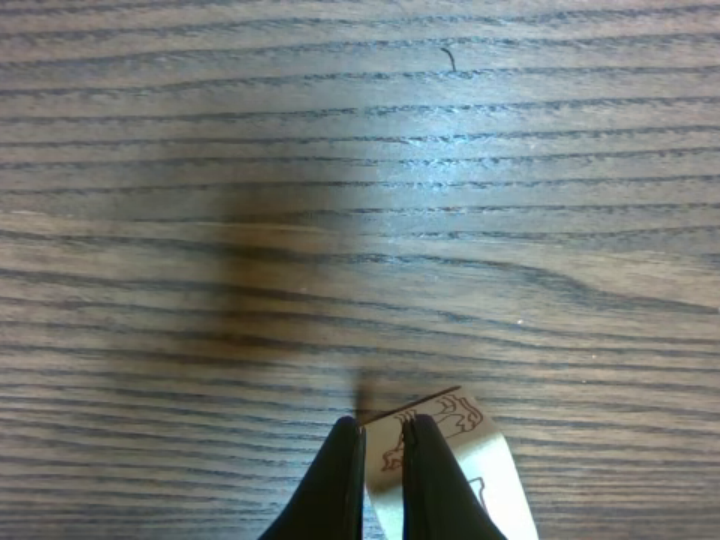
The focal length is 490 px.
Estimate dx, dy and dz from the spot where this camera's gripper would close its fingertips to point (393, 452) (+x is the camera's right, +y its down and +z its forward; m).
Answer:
(0.004, 0.006, 0.010)

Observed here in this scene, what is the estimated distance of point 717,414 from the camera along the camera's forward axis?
13.3 cm

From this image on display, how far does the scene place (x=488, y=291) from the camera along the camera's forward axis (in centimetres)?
12.3

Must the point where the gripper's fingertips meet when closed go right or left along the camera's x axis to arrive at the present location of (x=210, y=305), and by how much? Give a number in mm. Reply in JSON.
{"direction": "left", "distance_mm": 39}

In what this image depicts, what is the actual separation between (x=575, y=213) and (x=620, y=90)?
3.3cm

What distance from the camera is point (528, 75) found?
4.63 inches

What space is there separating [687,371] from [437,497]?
0.105 m

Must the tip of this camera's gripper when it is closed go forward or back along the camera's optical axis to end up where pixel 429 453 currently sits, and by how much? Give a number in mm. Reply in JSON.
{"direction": "back", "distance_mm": 20}

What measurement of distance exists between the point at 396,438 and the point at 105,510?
3.01 inches

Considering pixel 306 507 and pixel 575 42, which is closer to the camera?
pixel 306 507

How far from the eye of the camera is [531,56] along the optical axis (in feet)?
0.384

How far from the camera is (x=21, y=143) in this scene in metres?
0.112

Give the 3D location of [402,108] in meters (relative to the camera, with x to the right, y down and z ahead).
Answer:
(0.010, -0.039, 0.117)

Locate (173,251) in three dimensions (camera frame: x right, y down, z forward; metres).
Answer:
(-0.044, -0.004, 0.117)

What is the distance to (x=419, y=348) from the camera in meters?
0.124

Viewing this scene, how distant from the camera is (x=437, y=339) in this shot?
0.406 feet

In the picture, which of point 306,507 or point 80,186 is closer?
point 306,507

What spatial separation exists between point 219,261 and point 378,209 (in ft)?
0.132

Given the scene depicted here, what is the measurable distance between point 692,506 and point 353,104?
0.147 meters

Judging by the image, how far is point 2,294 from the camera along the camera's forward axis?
4.54 inches

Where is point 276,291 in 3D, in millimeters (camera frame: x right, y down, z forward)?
(-20, 5, 120)

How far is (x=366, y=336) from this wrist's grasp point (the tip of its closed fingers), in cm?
3.2

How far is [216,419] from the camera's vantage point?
0.122m

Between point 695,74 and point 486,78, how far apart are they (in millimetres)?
55

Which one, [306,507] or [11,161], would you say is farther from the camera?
[11,161]
